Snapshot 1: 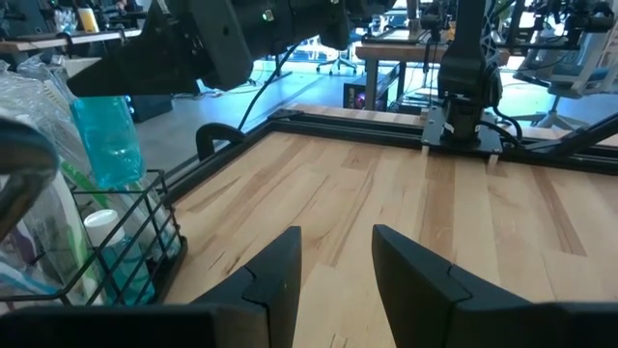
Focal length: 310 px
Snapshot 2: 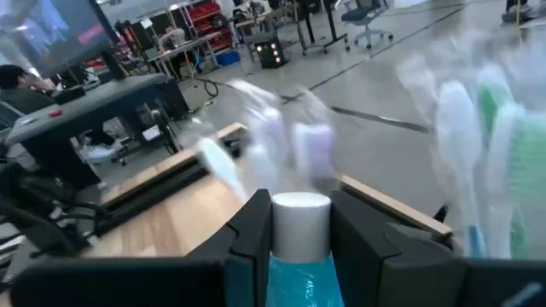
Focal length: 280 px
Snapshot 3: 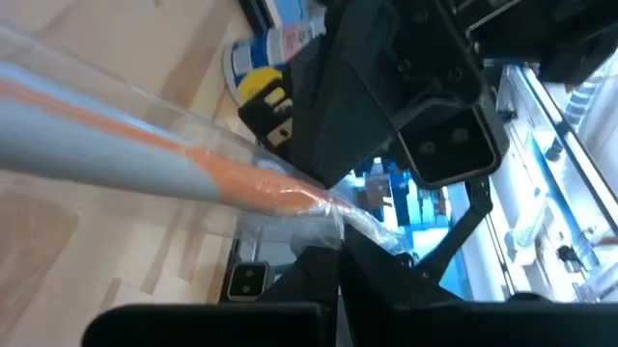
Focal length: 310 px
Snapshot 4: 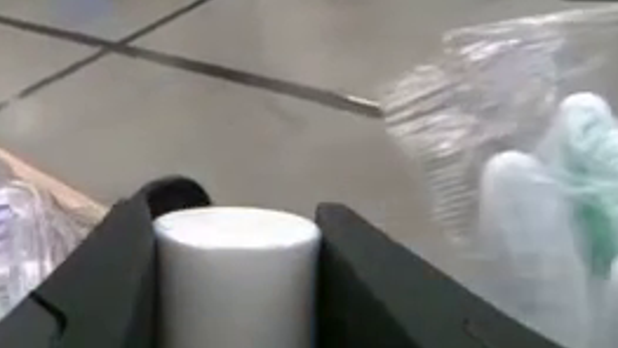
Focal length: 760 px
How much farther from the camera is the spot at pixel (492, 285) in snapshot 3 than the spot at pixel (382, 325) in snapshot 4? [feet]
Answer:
12.9ft
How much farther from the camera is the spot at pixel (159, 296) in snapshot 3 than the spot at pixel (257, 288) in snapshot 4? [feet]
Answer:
0.6ft
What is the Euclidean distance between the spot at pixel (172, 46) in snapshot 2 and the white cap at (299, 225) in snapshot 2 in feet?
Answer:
20.1ft
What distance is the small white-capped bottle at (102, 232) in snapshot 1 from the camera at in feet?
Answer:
0.7ft
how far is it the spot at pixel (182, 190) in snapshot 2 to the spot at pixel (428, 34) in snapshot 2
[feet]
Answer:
13.9ft
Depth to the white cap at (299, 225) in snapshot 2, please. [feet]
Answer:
0.3ft
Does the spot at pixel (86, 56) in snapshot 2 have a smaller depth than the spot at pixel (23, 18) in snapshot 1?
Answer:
yes
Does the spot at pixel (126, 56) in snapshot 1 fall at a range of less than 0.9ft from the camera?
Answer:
yes
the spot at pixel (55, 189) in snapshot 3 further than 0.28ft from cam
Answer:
yes
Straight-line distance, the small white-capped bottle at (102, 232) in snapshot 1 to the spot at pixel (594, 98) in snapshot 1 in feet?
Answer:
11.2ft
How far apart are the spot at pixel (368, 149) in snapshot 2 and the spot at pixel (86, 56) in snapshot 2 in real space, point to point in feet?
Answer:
5.5ft
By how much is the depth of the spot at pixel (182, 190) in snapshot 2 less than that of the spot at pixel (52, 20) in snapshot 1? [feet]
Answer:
7.4ft
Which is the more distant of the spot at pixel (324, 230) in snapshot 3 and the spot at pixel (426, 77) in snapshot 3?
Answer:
the spot at pixel (426, 77) in snapshot 3
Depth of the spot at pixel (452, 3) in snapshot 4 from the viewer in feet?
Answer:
9.5ft
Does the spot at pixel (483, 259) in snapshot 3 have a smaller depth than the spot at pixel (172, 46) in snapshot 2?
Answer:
yes
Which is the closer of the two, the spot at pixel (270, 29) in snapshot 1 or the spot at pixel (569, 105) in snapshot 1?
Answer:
the spot at pixel (270, 29) in snapshot 1
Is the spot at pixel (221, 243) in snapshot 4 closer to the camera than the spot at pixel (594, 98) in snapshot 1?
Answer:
yes
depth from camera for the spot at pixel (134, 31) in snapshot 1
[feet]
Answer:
10.1ft
